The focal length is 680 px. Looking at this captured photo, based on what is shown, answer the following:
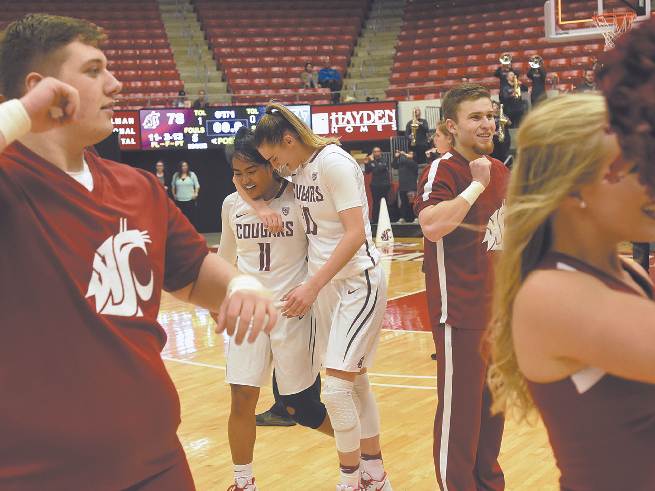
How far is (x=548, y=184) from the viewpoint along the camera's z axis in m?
1.28

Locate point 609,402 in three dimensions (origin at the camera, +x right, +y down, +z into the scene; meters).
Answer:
(0.52, 0.29, 1.23)

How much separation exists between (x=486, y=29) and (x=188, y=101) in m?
9.07

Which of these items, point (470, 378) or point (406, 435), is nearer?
point (470, 378)

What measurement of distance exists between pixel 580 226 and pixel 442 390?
5.75 ft

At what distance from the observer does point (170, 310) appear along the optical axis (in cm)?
852

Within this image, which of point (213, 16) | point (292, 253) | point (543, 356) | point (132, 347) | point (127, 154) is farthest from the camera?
point (213, 16)

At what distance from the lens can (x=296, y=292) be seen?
301 cm

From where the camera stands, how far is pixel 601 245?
1.29 m

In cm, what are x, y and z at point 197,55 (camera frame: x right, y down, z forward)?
(-379, -553, 1969)

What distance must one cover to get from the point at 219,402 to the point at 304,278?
68.9 inches

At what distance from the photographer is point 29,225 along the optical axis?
1454 millimetres

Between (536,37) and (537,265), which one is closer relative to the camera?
(537,265)

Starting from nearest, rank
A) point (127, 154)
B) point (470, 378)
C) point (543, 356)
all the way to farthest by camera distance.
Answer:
point (543, 356)
point (470, 378)
point (127, 154)

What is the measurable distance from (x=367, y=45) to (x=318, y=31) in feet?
5.28

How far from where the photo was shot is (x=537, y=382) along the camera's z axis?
1.32 meters

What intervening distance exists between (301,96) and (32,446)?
1681cm

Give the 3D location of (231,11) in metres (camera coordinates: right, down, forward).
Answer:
(-3.01, -7.35, 21.28)

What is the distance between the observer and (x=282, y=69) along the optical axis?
1932 cm

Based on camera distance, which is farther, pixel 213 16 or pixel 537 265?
pixel 213 16

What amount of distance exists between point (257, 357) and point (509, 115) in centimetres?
1021

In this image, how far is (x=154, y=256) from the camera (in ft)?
5.61

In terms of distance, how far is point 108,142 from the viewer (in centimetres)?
1547
